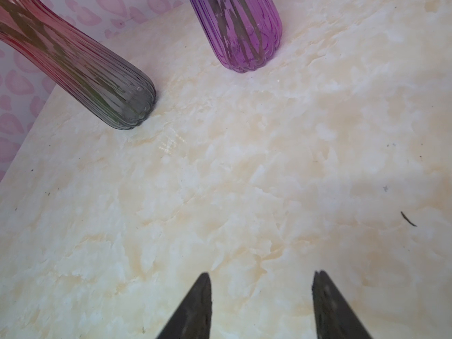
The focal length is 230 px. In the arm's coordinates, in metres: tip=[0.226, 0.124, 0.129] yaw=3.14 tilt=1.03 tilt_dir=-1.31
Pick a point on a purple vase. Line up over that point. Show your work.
Purple vase: at (236, 11)
Going straight down, the gripper lands at: (318, 287)
Offset right in the picture ≈ -0.042 m
Offset up in the picture ≈ 0.266 m
Picture right, in the arm's axes = (cos(yaw), sin(yaw)) = (cos(3.14), sin(3.14)) = (-1.000, 0.002)
Picture up, in the arm's axes = (-sin(yaw), cos(yaw)) = (-0.002, -1.000)
Move = offset right * picture right + offset up * picture up = -0.042 * (-1.000, 0.002) + 0.266 * (-0.002, -1.000) = (0.041, -0.266) m
New position = tip + move = (0.226, 0.124) + (0.041, -0.266) = (0.267, -0.142) m
Distance to move = sqrt(0.041^2 + (-0.266)^2) = 0.269 m
Lined up already (within 0.02 m)? 0.269 >= 0.02, so no
